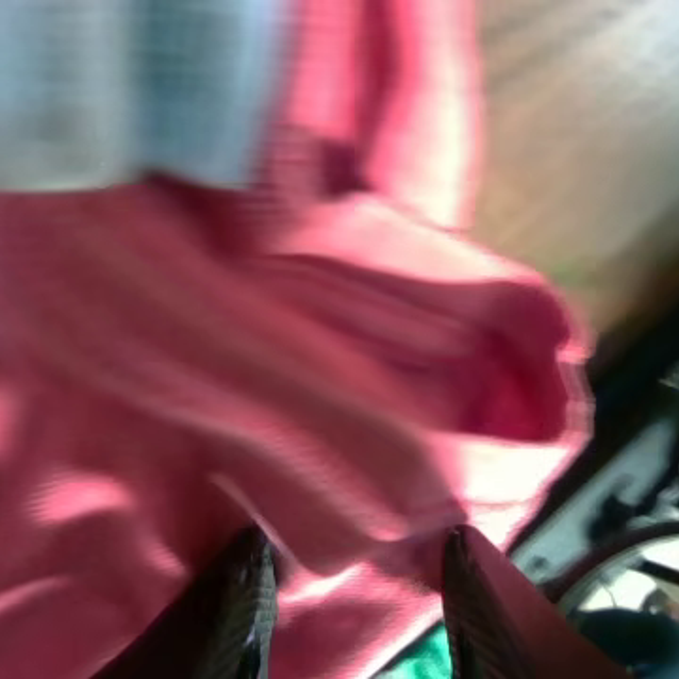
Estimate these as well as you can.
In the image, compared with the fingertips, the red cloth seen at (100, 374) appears higher.
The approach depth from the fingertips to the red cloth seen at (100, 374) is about 1.2 cm.
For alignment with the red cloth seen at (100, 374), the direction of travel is left.
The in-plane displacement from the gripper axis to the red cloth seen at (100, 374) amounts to 3.9 cm left and 2.6 cm up.
